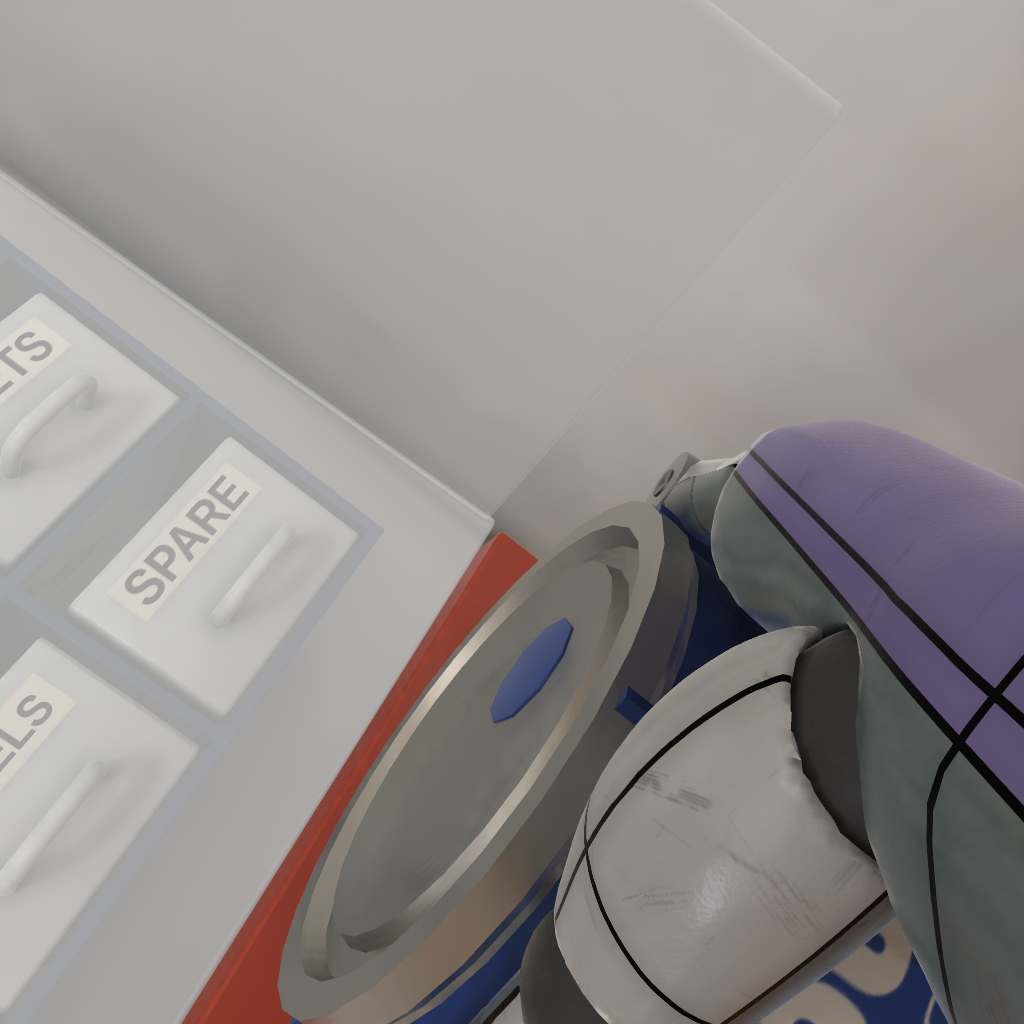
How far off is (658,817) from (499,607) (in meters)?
0.127

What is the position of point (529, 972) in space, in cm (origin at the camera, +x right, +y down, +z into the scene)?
(0.2, 5.4, 10.9)

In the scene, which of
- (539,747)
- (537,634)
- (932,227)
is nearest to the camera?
(539,747)

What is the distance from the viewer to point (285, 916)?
9.85 inches

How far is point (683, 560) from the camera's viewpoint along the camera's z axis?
0.488ft

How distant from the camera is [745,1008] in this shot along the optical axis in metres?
0.092

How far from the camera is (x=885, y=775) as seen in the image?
7.2 cm

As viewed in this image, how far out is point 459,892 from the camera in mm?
122

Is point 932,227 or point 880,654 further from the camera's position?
point 932,227

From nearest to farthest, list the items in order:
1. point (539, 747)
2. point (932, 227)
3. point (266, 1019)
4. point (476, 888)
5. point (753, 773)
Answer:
1. point (753, 773)
2. point (476, 888)
3. point (539, 747)
4. point (266, 1019)
5. point (932, 227)

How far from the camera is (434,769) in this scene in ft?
0.599

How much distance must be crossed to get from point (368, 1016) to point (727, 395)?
0.319m

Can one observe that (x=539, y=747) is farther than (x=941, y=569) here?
Yes

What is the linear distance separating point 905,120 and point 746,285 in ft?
0.271

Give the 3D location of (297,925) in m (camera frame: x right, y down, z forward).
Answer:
(-0.041, 0.079, 0.177)

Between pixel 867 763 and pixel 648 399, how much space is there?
0.357 metres

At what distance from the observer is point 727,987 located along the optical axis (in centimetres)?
9.0

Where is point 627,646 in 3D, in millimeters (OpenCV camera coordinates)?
(16, 19, 131)

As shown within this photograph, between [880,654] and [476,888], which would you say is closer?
[880,654]

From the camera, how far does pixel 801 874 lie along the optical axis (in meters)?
0.083

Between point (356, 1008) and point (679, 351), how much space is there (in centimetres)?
31.4

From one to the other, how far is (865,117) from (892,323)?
7.8 centimetres

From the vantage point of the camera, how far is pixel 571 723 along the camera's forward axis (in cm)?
13.7
